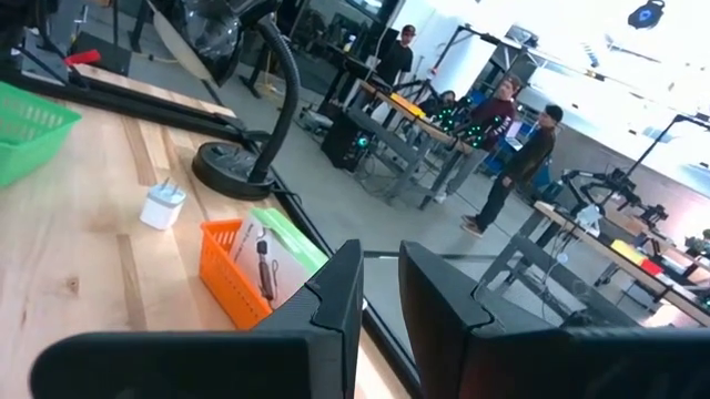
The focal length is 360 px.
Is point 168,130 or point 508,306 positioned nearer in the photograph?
point 508,306

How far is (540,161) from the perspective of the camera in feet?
12.164

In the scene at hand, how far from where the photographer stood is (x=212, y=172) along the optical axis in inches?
20.30

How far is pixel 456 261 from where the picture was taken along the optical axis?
3.055m

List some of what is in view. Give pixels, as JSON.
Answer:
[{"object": "orange bin", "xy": [250, 272]}]

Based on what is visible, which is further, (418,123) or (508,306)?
(418,123)

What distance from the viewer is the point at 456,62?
424.5 cm

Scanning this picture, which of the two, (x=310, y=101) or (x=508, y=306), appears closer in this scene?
(x=508, y=306)

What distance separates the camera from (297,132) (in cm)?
386.0

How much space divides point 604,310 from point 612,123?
2.690 metres

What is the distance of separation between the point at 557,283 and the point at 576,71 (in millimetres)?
2824

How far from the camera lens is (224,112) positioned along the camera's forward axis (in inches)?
31.39

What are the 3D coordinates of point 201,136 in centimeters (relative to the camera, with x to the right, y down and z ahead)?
(-27.2, -10.8, 64.3)

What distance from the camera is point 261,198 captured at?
0.558m

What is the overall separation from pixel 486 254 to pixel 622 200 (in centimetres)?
122.1

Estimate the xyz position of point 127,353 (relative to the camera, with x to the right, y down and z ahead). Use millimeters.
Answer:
(-22, 15, 34)

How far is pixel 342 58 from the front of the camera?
396.1 centimetres

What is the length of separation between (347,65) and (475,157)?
1.704 meters
